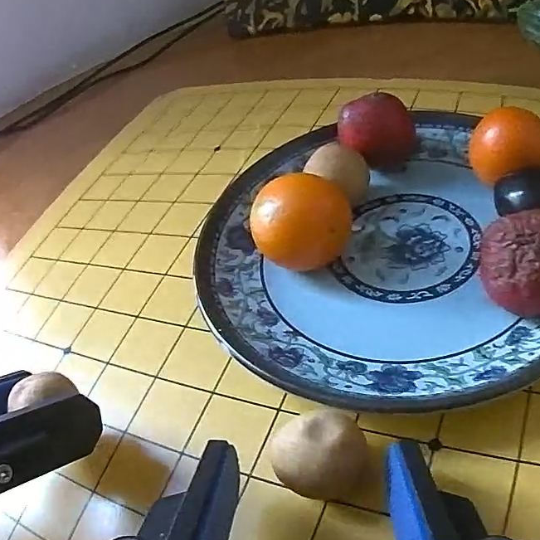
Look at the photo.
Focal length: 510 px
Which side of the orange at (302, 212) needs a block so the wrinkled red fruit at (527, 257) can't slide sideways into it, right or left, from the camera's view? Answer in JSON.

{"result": "right"}

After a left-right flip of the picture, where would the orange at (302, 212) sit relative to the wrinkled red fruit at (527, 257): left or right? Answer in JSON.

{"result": "right"}

